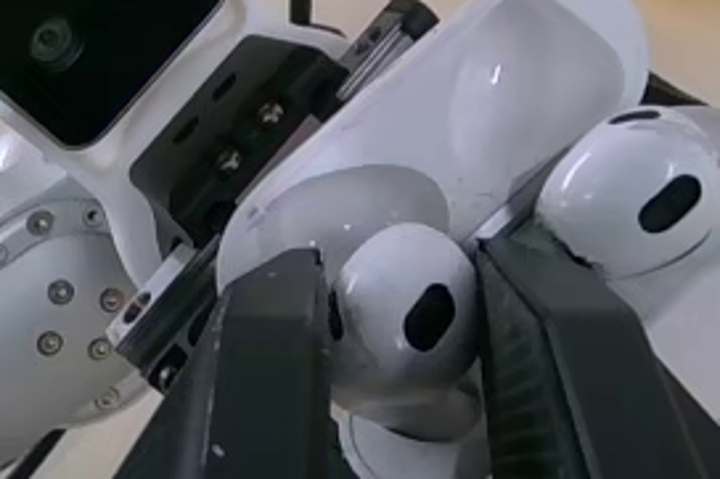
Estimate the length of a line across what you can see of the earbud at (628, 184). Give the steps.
True span: about 1.7 cm
Edges: (582, 137), (692, 248)
Span in pixels = sqrt((692 - 582)^2 + (248 - 137)^2) = 156 px
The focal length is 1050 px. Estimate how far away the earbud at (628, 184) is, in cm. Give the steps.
Depth = focal length * true span / span in pixels = 1050 * 1.7 / 156 = 11.4 cm
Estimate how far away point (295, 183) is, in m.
0.128
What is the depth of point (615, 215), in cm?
11.2
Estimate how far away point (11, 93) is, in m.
0.161
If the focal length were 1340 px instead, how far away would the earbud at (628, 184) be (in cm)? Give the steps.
Depth = focal length * true span / span in pixels = 1340 * 1.7 / 156 = 14.6 cm
